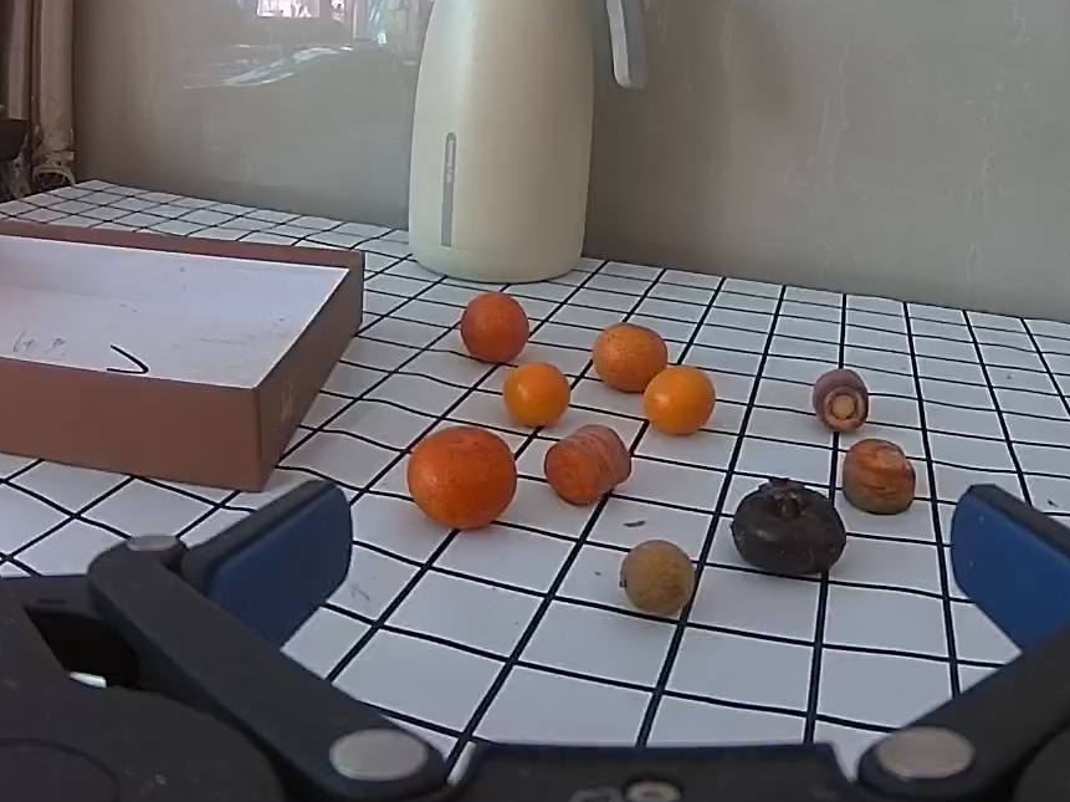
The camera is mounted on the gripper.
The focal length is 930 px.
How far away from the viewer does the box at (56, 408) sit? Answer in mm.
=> 339 mm
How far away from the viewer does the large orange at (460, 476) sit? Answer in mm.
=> 339 mm
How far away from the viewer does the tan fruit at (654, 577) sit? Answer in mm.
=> 303 mm
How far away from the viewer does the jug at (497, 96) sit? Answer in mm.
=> 633 mm
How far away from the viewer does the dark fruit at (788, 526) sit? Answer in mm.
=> 338 mm
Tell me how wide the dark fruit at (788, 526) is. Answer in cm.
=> 4.4 cm
